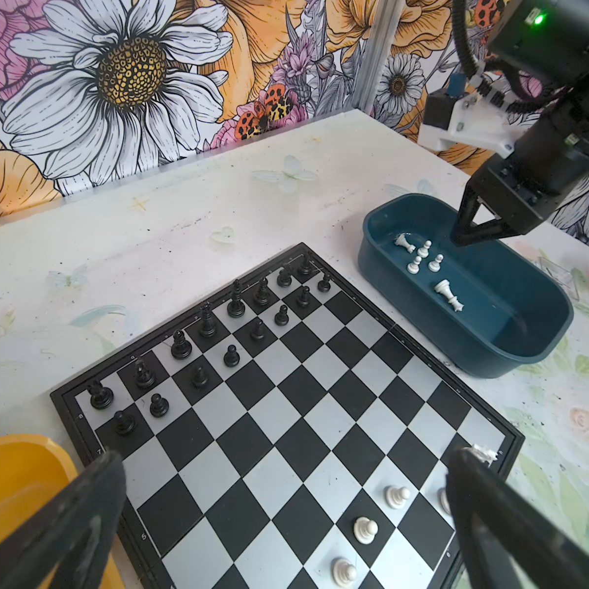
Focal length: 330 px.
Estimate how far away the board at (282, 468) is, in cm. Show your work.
Physical size ≈ 32.9 cm
Opposite edges: (130, 559), (449, 370)
Apparent size = √((449 − 130)² + (559 − 370)²) = 371 px
Distance = focal length × physical size / apparent size = 330 × 32.9 / 371 = 29.3 cm
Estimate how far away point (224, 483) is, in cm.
26.9
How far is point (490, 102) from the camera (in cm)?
29.0
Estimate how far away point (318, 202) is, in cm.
55.5
